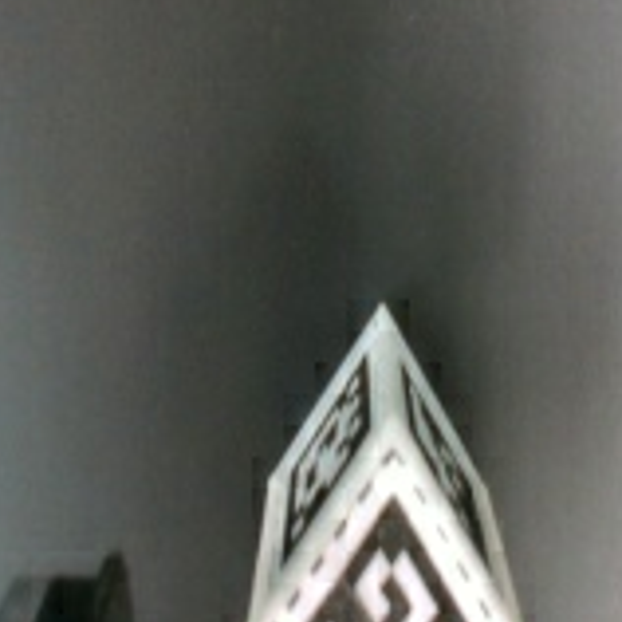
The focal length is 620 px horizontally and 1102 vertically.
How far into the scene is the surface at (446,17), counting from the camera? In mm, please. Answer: 106
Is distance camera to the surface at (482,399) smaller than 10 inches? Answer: yep
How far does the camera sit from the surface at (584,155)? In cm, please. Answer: 10.8
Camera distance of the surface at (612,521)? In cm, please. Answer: 12.0
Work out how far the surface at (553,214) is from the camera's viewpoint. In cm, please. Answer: 11.0
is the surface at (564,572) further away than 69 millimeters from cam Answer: yep
